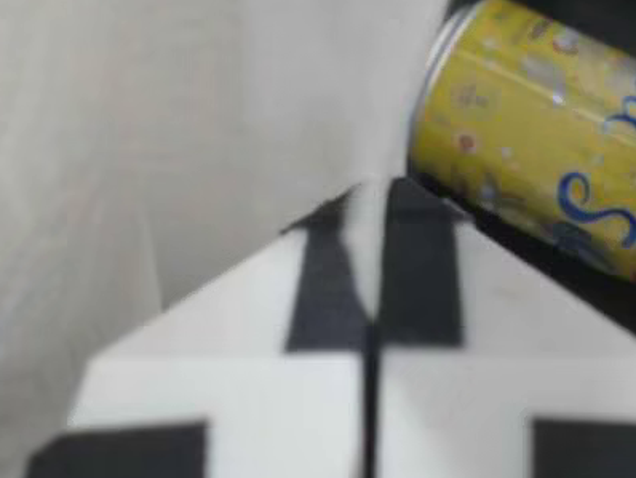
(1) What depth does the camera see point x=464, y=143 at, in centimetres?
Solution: 34 centimetres
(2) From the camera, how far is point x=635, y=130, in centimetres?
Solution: 31 centimetres
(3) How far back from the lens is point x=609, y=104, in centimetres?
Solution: 32 centimetres
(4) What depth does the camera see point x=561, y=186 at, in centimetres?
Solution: 33 centimetres
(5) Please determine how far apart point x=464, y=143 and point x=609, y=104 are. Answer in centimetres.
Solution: 5 centimetres
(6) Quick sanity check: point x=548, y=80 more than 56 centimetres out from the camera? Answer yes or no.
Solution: no
